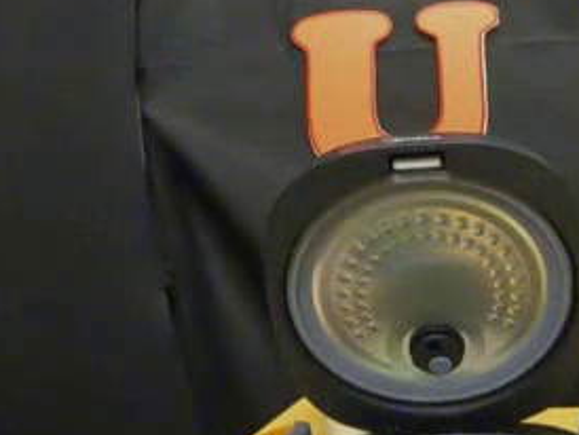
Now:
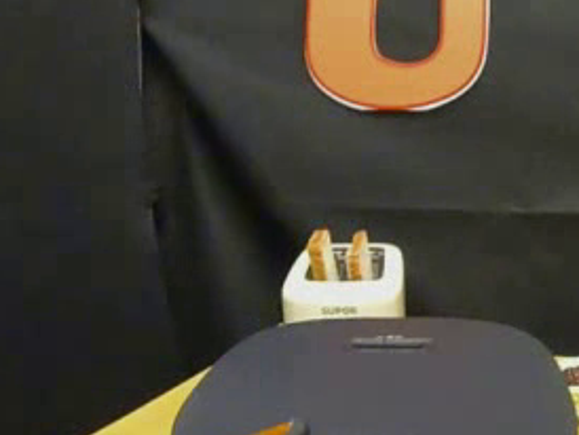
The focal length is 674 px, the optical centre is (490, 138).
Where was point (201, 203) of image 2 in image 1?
[214, 285]
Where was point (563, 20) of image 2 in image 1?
[558, 84]
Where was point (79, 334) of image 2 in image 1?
[101, 416]
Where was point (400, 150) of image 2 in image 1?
hidden
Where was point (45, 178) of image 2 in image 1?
[56, 263]
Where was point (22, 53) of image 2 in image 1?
[24, 139]
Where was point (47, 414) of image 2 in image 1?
out of view
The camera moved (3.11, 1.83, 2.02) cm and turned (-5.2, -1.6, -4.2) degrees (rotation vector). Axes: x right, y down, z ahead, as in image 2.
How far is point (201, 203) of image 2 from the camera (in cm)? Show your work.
Same point in image 1: (214, 285)
Lens distortion: too large to triangulate
Estimated depth ≈ 95.8 cm
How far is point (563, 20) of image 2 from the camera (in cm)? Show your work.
Same point in image 1: (558, 84)
Lens distortion: too large to triangulate
Estimated depth ≈ 88.9 cm
